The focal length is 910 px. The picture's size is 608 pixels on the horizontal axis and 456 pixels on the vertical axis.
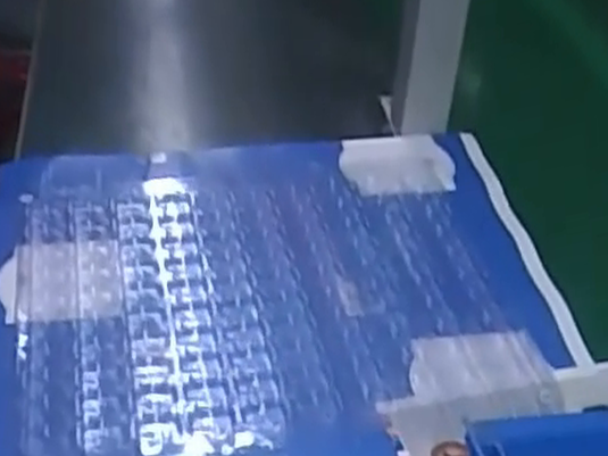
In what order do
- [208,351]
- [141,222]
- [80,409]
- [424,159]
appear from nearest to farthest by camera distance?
1. [80,409]
2. [208,351]
3. [141,222]
4. [424,159]

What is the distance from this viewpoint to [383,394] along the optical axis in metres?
0.517

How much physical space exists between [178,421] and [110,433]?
0.037 metres

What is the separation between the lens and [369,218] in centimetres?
65.1

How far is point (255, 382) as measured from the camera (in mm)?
507

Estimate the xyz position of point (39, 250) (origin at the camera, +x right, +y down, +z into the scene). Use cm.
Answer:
(-17.9, 1.5, 60.7)

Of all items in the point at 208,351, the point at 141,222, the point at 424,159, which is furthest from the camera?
the point at 424,159

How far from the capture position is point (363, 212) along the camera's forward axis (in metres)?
0.653

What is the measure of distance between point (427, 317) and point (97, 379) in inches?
7.91

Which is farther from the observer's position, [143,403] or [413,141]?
[413,141]

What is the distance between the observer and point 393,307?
56.6cm

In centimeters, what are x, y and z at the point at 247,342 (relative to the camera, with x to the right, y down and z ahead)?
(-3.4, 6.8, 53.2)

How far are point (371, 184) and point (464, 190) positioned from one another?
0.228 feet

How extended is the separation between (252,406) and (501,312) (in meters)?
0.181

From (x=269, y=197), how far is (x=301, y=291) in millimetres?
92

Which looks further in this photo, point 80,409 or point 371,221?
point 371,221

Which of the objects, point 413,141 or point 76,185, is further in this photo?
point 413,141

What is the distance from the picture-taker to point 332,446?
0.471 m

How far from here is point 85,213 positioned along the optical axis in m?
0.623

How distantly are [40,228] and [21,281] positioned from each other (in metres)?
0.050

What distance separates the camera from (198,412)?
0.485 meters

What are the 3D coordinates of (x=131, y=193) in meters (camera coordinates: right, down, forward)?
(-0.124, -0.024, 0.651)

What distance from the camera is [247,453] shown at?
1.525 feet
